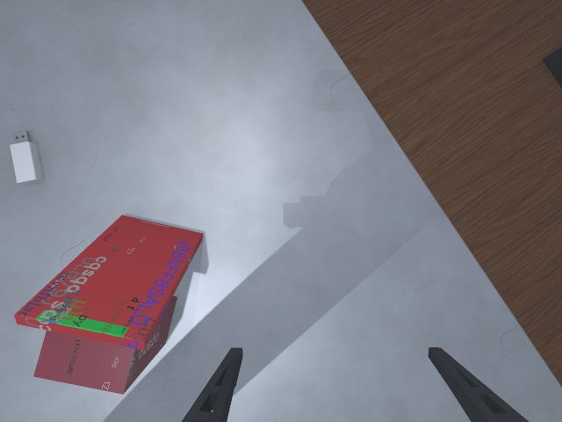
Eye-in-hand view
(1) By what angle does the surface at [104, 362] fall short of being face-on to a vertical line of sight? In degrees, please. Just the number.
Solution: 0
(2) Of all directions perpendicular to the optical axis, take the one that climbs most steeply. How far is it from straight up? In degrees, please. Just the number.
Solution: 85
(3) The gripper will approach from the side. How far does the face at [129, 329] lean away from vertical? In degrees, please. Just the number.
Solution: 34
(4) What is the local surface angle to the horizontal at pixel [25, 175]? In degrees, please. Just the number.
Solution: 0
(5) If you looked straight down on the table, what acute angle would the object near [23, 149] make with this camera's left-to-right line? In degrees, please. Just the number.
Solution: 77
